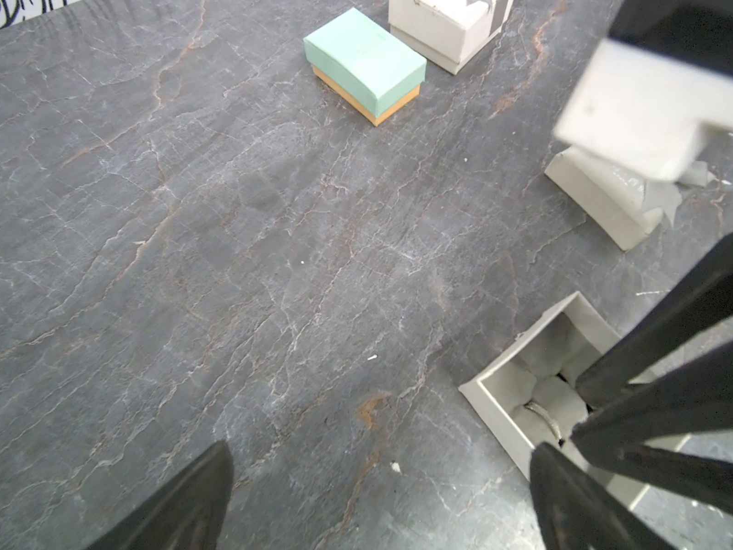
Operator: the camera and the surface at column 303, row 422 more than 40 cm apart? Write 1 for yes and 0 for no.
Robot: 0
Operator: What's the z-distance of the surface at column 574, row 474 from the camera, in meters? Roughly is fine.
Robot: 0.07 m
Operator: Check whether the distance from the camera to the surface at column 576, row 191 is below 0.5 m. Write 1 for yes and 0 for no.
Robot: 1
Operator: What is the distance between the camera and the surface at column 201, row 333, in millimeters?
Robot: 186 mm
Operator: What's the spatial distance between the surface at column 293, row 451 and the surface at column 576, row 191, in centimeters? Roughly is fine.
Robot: 23 cm
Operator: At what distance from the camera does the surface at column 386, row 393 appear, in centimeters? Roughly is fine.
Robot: 17 cm
